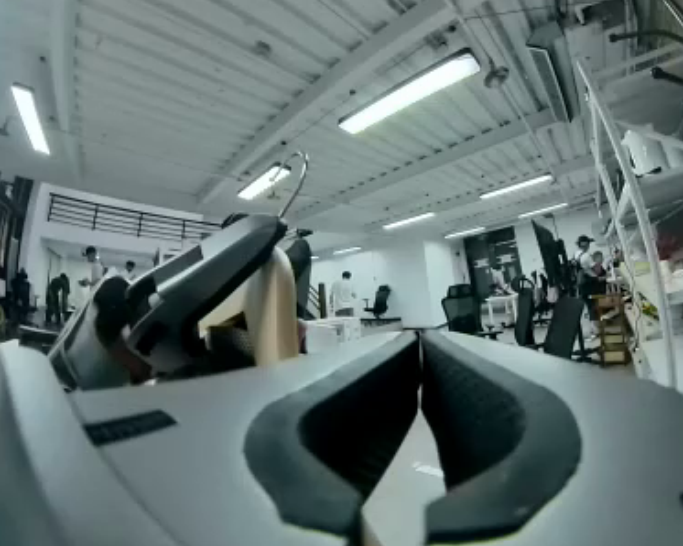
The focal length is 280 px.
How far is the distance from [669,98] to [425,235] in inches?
156.12

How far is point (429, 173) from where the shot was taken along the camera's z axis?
11.303 ft

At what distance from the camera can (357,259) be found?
196.82 inches

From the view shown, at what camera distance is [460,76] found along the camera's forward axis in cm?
137.4

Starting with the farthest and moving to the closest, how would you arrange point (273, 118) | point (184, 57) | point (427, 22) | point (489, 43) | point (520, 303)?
point (273, 118), point (520, 303), point (184, 57), point (489, 43), point (427, 22)

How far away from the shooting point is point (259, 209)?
4762mm

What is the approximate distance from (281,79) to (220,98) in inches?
24.91

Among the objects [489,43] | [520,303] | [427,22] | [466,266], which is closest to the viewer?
[427,22]

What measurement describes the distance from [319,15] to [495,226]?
3.816 m

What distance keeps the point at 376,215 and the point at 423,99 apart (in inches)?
94.27

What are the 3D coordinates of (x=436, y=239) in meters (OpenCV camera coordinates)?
(1.596, -0.538, 4.511)

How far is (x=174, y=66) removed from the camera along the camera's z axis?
1.754 metres

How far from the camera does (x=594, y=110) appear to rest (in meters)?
0.745

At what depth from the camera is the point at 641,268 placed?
116.5 centimetres

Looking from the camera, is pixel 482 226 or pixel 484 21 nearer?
pixel 484 21

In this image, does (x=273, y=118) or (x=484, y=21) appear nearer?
(x=484, y=21)

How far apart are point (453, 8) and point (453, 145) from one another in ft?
7.285

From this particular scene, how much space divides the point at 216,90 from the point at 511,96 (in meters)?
2.798

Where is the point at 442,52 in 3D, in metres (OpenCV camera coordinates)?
(0.688, -1.641, 1.549)

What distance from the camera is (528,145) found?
9.110 feet

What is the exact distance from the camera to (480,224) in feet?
13.157

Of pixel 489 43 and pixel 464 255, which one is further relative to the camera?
pixel 464 255

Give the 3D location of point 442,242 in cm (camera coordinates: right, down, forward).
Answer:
(170.5, -47.6, 454.0)
